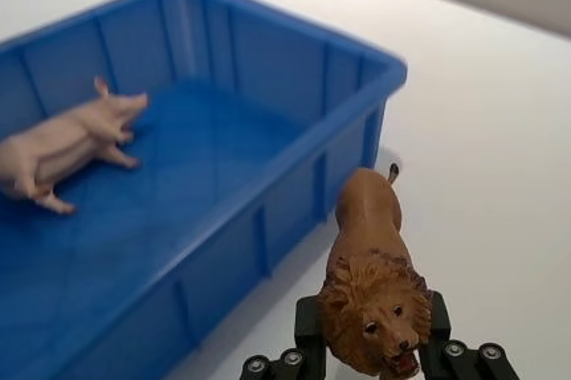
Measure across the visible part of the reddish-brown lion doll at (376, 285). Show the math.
Physical span ≈ 3.1 cm
Edge pixels: (322, 285), (425, 285)
Apparent span = 425 - 322 = 103 px
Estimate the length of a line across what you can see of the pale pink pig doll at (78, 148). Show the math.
Physical span ≈ 9.1 cm
Edge pixels: (8, 196), (147, 103)
Apparent span = sqrt((147 - 8)^2 + (196 - 103)^2) = 167 px
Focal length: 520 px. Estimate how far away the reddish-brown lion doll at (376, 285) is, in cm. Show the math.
Depth = focal length * physical span / apparent span = 520 * 3.1 / 103 = 15.7 cm
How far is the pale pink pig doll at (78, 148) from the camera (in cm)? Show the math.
Depth = focal length * physical span / apparent span = 520 * 9.1 / 167 = 28.3 cm
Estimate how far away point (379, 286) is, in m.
0.15
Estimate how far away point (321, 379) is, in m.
0.15
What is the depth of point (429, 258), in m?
0.28
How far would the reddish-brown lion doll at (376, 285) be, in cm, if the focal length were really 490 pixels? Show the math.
Depth = focal length * physical span / apparent span = 490 * 3.1 / 103 = 14.7 cm
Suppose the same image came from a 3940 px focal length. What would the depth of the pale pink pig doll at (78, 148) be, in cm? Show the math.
Depth = focal length * physical span / apparent span = 3940 * 9.1 / 167 = 214.7 cm
